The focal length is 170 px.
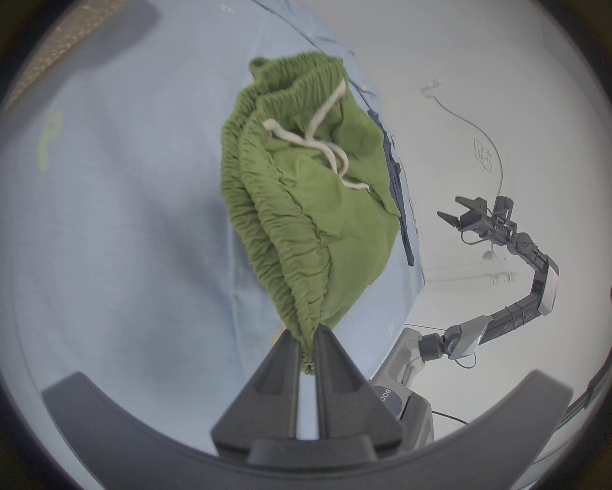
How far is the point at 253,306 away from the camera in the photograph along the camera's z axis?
0.105 m

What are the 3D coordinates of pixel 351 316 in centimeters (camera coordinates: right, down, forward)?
(5.6, 9.1, 19.7)

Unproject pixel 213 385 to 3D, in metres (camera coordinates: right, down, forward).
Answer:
(-0.056, 0.084, 0.072)

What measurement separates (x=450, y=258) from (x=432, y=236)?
0.162 meters

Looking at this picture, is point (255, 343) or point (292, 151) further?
point (292, 151)

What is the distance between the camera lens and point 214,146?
9.7cm

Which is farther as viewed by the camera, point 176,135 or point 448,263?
point 448,263

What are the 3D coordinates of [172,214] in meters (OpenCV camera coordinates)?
(-0.074, -0.017, 0.075)

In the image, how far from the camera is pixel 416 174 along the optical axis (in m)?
0.879

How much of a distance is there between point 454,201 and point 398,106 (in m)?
0.846

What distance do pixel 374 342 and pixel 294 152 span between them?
0.296 meters

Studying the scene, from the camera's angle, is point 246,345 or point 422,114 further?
point 422,114

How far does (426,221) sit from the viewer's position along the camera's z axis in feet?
2.748

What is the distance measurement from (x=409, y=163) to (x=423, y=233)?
1.528 ft

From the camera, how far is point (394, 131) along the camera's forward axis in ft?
3.175

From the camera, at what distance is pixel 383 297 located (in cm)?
30.2

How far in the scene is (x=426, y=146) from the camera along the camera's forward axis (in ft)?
2.706

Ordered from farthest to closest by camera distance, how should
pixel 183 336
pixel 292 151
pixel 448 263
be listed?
1. pixel 448 263
2. pixel 292 151
3. pixel 183 336

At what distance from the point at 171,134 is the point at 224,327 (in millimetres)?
126

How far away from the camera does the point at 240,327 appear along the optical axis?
9.5cm

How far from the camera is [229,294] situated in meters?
0.094

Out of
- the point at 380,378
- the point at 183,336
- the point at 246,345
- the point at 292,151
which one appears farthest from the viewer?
the point at 380,378

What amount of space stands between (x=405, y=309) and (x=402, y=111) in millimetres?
1335
